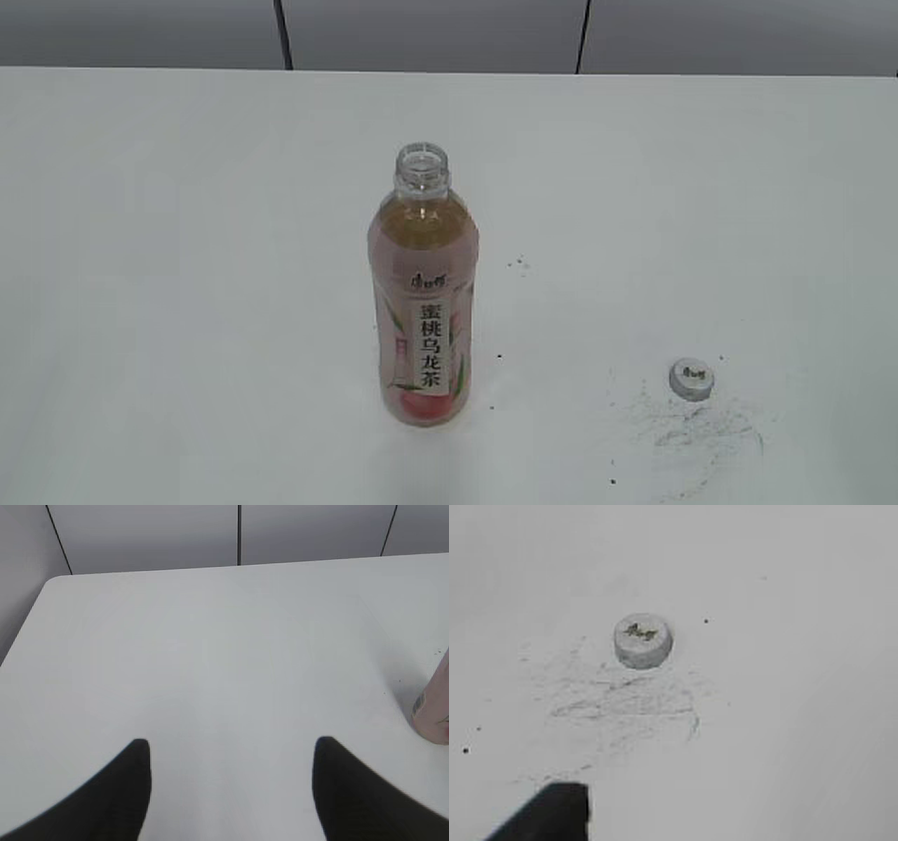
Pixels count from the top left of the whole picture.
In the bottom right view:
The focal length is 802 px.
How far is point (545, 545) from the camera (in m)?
0.474
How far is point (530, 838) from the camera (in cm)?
9.7
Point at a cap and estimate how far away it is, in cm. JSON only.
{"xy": [641, 638], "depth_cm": 41.9}
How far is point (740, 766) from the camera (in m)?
0.390
